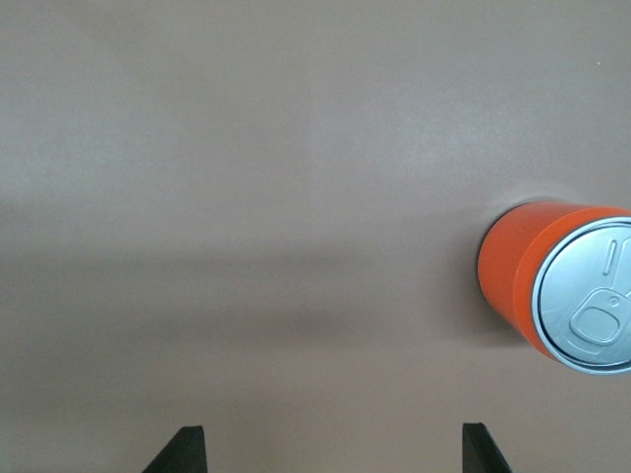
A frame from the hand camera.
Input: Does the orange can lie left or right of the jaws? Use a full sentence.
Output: With the gripper as reference, the orange can sits to the right.
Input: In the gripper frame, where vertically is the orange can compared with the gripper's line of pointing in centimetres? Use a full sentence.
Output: The vertical component of the orange can's offset from the gripper axis, in the wrist image, is 1.7 centimetres up.
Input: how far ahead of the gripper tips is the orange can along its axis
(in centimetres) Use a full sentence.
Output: Projected onto the approach axis, the distance from the fingertips to the orange can comes to 28.3 centimetres.
